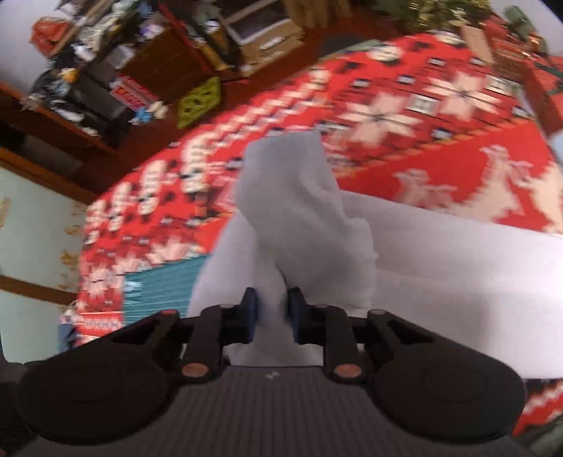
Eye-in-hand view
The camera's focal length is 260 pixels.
Operator: how far the spot at [68, 265] from the spot at [432, 52]
(in millimetres)
Robot: 2039
Operator: Next: the spot at [198, 232] or the spot at [123, 174], which is closer to the camera?
Robot: spot at [198, 232]
Operator: Looking at this photo, is the spot at [215, 64] farther from the camera than the spot at [432, 52]?
Robot: yes
Operator: From the camera, how far is the spot at [68, 265]? (in millimetres)
Robot: 1358
